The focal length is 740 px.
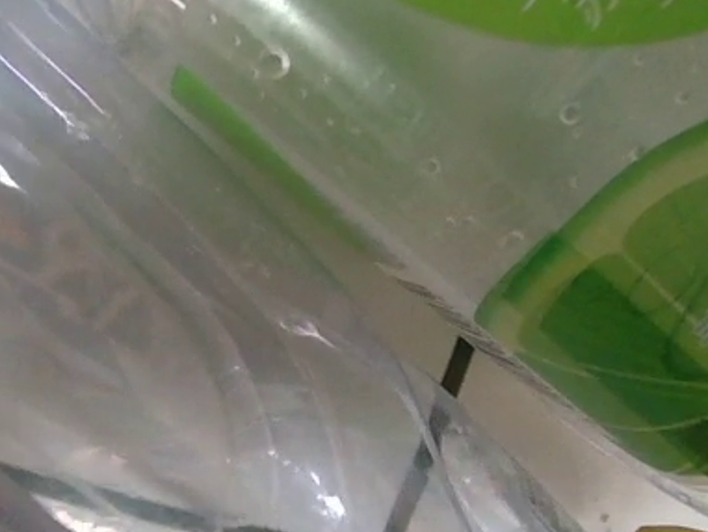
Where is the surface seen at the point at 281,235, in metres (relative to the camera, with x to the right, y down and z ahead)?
(-0.012, -0.005, 0.118)

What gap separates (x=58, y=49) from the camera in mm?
106

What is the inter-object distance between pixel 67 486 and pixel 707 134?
0.102 m

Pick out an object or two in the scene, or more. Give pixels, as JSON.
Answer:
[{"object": "green-labelled bottle", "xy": [640, 162]}, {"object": "clear bottle", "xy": [157, 404]}]

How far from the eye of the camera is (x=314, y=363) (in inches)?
4.81

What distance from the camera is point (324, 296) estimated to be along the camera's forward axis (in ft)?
0.399

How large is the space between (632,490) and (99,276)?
0.106m

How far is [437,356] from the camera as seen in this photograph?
0.422 feet

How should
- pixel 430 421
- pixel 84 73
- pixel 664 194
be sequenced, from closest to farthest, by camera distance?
pixel 664 194 < pixel 84 73 < pixel 430 421

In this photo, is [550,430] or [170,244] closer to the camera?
[170,244]

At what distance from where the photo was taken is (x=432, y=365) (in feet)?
0.422

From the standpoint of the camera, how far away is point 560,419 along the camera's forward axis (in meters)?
0.136

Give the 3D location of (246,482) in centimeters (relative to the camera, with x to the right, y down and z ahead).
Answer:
(-1.8, 3.7, 12.3)

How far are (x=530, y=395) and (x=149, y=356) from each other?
0.068 meters

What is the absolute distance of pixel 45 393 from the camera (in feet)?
0.367

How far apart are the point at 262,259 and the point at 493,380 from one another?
1.84 inches

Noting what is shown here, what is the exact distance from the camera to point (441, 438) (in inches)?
5.14

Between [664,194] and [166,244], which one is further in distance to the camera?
[166,244]
